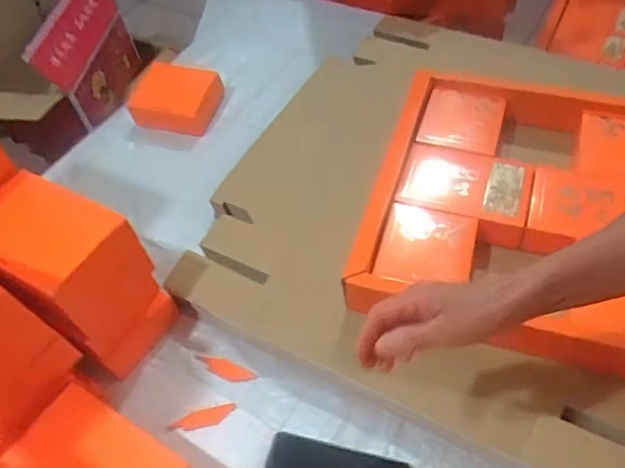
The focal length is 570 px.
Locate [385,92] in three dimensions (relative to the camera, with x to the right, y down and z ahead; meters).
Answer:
(0.141, -0.271, 1.088)

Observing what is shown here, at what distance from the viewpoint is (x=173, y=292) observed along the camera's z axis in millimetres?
778

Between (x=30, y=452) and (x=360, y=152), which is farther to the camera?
(x=360, y=152)

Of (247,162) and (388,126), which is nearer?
(247,162)

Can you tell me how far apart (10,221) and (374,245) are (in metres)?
0.413

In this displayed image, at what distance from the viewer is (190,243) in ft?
3.134

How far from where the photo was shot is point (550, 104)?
0.842 metres

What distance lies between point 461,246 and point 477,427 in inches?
8.59

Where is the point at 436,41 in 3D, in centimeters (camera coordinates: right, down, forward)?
(24.1, -37.6, 109.7)

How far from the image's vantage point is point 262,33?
1148mm

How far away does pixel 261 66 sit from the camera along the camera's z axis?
1.126 meters

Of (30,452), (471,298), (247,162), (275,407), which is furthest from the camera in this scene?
(247,162)

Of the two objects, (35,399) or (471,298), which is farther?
(35,399)

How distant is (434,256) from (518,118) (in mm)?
288

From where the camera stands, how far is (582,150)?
788 mm

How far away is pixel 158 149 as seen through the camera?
3.398ft

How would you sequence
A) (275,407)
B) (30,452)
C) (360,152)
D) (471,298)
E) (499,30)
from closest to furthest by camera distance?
1. (471,298)
2. (30,452)
3. (275,407)
4. (360,152)
5. (499,30)

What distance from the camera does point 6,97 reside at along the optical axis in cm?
167.4

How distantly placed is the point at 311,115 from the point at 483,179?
0.370 m

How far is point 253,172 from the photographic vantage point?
1.031 metres

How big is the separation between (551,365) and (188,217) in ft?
1.961

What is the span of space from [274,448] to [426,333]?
0.312 meters

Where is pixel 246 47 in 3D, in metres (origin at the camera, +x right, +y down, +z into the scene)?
(-0.127, -0.359, 1.106)
